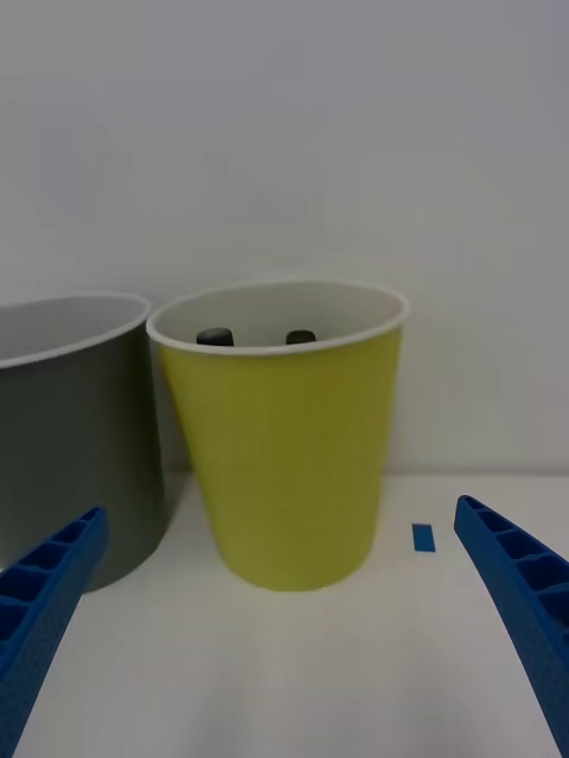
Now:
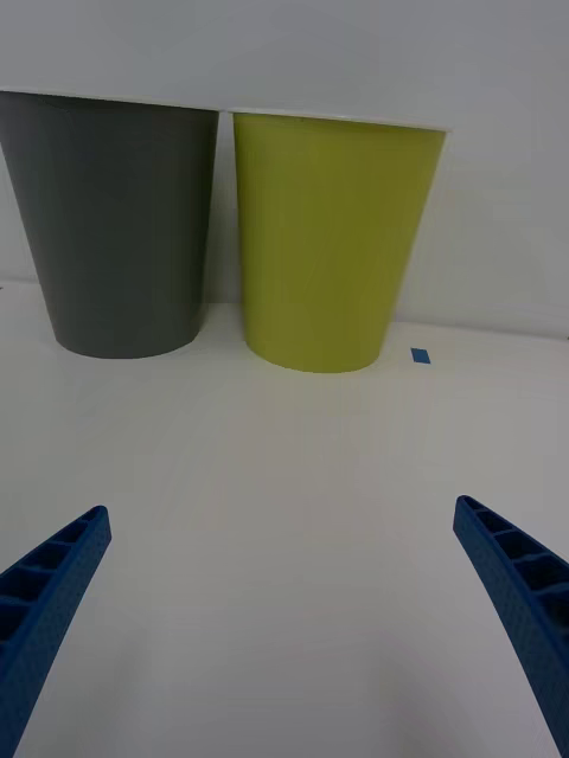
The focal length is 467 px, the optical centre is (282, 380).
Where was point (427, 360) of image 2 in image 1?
[430, 543]
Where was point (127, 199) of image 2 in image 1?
[35, 452]
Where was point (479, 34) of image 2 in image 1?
[432, 178]
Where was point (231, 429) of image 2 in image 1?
[175, 729]
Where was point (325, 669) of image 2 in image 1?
out of view
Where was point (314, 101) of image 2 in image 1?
[260, 267]
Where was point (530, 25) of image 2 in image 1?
[489, 161]
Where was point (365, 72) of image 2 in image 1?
[310, 232]
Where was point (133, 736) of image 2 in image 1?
out of view
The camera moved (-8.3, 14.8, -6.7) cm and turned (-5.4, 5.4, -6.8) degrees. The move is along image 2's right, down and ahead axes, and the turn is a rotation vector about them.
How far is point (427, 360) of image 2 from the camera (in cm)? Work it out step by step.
In image 1: (430, 543)
Lens distortion: small
Corrected for the turn = (430, 543) rotated by (5.4, -5.4, 6.8) degrees = (363, 505)
Parallax in y = 505 - 360 = 145 px
Pixels from centre = 505 - 380 = 125 px
Depth = (focal length · move down - pixels from centre · move ahead) / parallax = (467 · 14.8 - 125 · (-6.7)) / 145 = (6911.6 - (-837.5)) / 145 = 7749.1 / 145 = 53.4 cm
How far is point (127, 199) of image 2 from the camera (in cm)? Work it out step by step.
In image 1: (35, 452)
Lens distortion: small
Corrected for the turn = (35, 452) rotated by (5.4, -5.4, 6.8) degrees = (-27, 377)
Parallax in y = 377 - 199 = 178 px
Pixels from centre = 377 - 380 = -3 px
Depth = (focal length · move down - pixels from centre · move ahead) / parallax = (467 · 14.8 - (-3) · (-6.7)) / 178 = (6911.6 - 20.1) / 178 = 6891.5 / 178 = 38.7 cm
